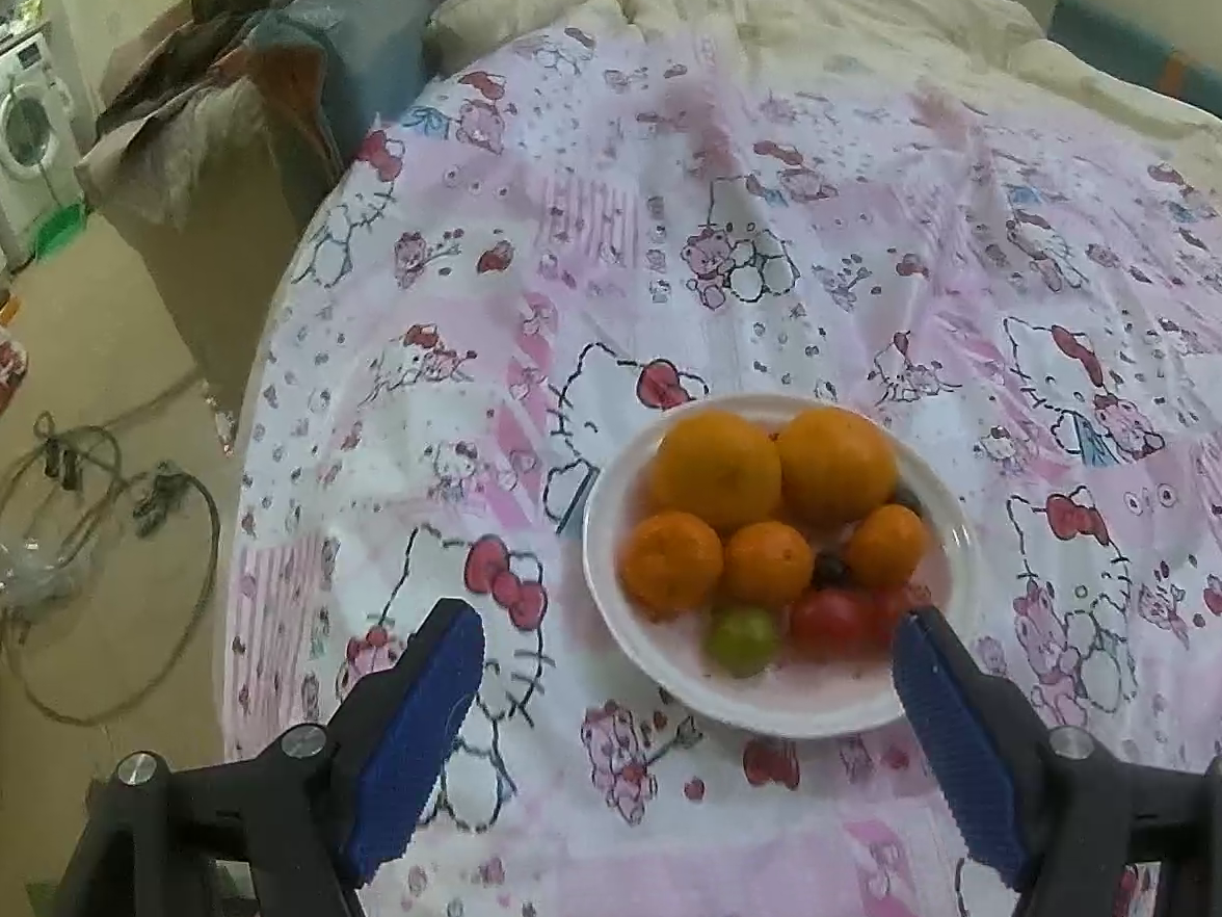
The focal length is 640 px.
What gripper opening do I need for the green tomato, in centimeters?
3.4

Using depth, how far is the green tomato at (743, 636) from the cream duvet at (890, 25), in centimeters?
124.9

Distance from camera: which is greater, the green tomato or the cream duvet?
cream duvet

